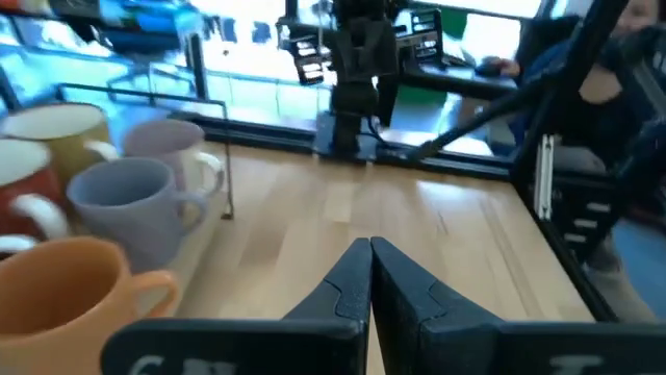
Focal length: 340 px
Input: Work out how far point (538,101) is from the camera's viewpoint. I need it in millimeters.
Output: Roughly 608mm
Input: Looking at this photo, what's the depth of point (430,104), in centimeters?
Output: Roughly 113.7cm
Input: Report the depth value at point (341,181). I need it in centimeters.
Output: Roughly 63.5cm
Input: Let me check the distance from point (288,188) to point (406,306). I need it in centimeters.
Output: Roughly 54.4cm
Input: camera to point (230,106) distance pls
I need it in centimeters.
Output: Roughly 80.6cm
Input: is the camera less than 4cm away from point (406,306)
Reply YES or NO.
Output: NO
